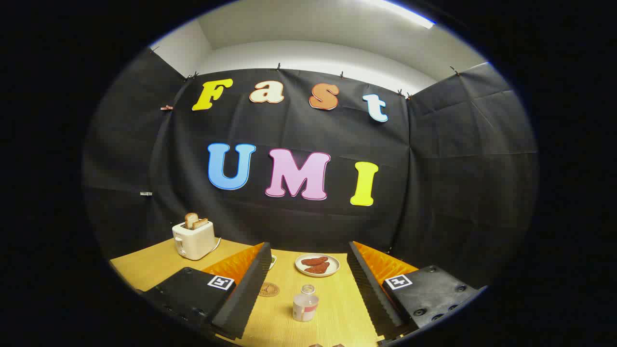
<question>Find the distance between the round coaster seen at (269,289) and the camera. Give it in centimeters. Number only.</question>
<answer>37.0</answer>
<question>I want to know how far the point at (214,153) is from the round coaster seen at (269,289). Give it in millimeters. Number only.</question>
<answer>876</answer>
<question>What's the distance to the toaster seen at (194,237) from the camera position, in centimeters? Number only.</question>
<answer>46.3</answer>
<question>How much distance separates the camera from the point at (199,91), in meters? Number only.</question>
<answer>0.817</answer>
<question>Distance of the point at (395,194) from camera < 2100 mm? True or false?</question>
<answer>true</answer>
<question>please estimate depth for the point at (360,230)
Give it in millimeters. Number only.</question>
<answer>889</answer>
